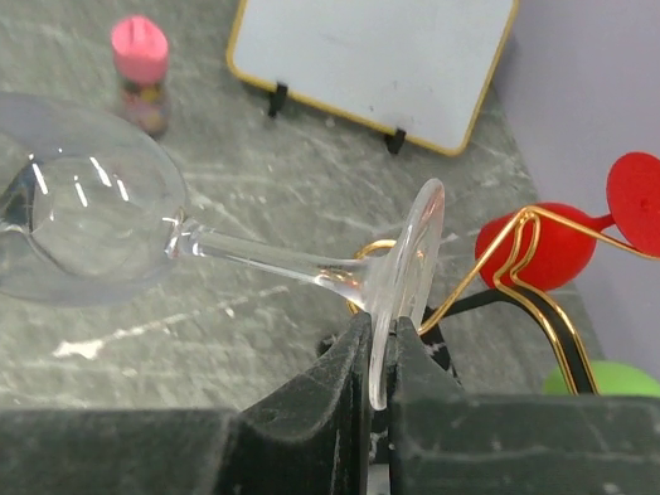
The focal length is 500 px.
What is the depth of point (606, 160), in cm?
60.2
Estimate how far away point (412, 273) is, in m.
0.153
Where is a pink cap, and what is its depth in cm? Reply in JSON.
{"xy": [137, 40], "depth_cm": 39.6}
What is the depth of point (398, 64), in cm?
58.1
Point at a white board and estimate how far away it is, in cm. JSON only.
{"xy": [389, 48], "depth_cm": 57.2}
